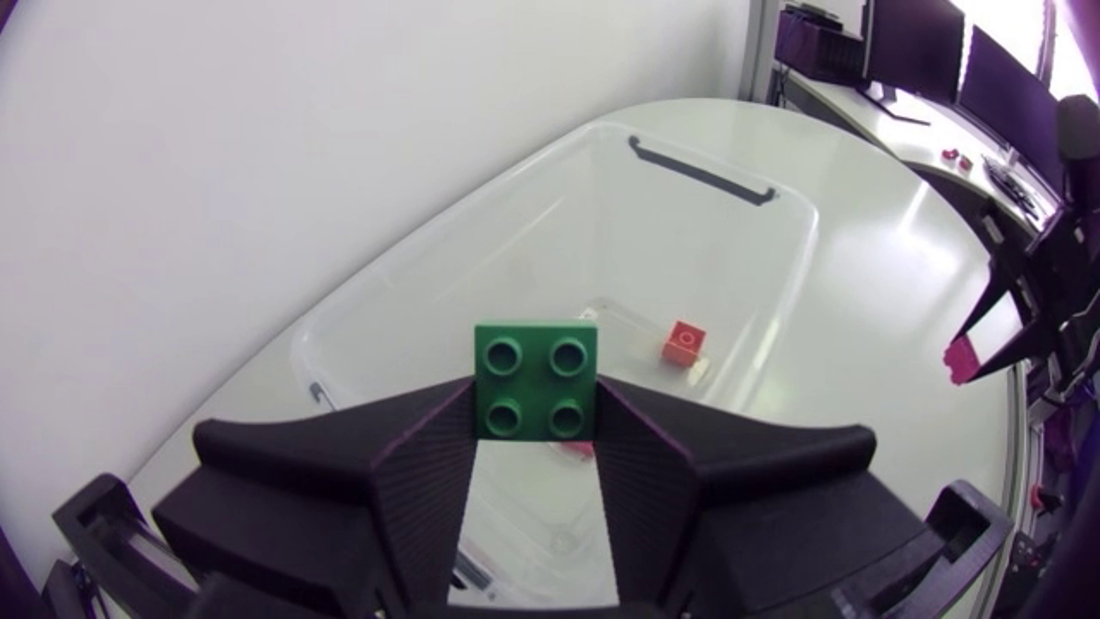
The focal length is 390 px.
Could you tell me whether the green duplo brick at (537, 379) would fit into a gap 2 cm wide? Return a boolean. False
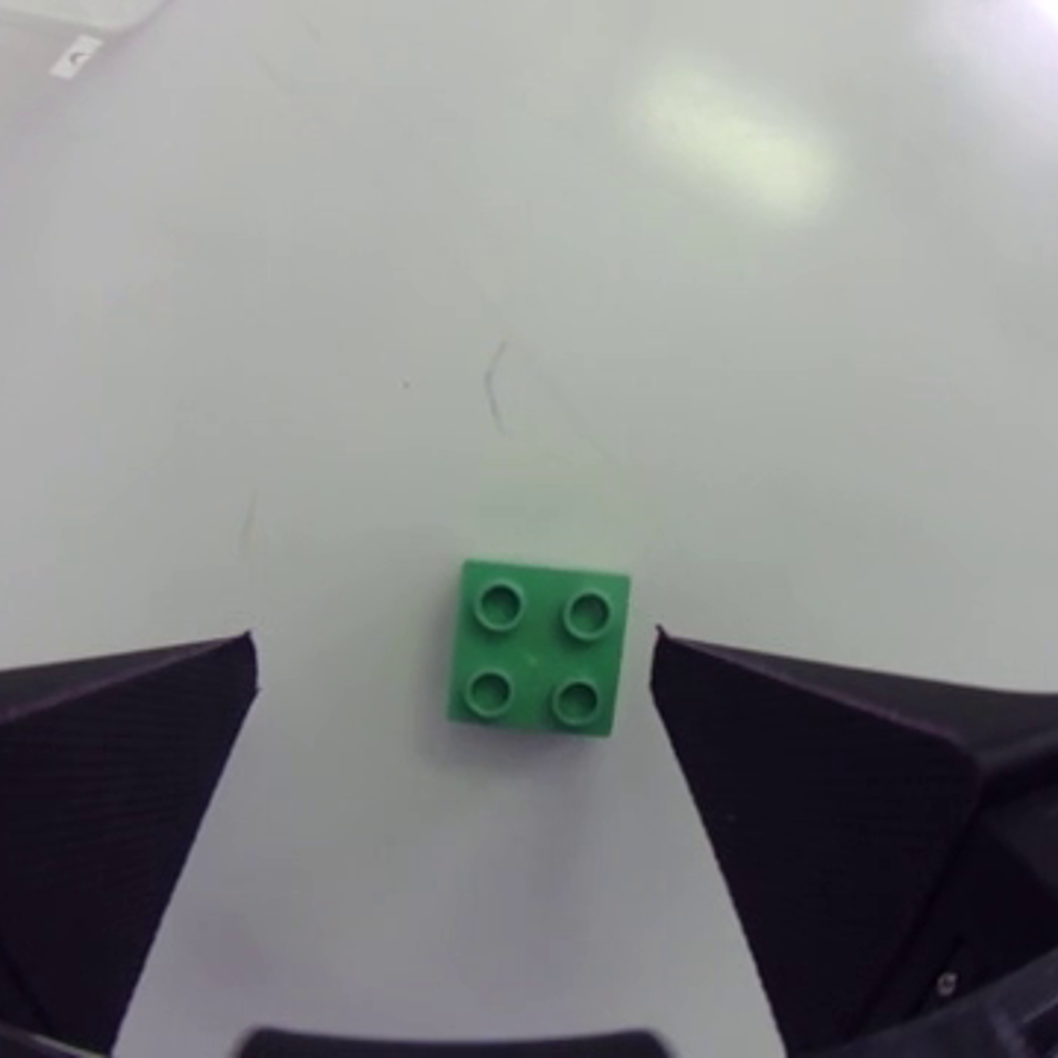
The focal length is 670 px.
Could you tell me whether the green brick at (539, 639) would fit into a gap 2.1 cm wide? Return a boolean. False
